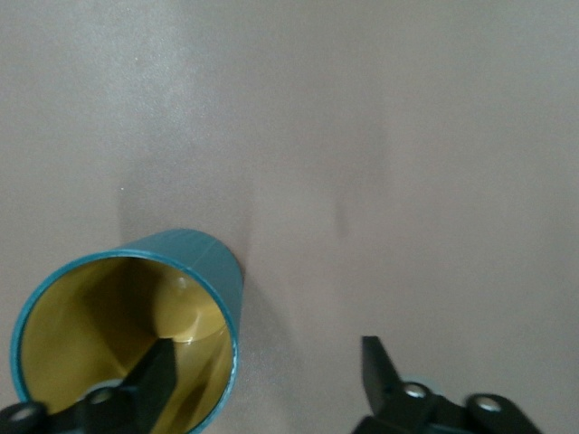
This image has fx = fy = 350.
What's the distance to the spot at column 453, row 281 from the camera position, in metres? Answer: around 0.235 m
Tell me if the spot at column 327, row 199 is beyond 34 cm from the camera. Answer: no
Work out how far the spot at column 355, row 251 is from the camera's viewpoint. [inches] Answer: around 9.0 in
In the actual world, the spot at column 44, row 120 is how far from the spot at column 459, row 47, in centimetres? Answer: around 25.9 cm
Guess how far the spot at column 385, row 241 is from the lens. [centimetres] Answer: around 22.9 cm
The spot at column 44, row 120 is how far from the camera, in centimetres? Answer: around 20.5 cm
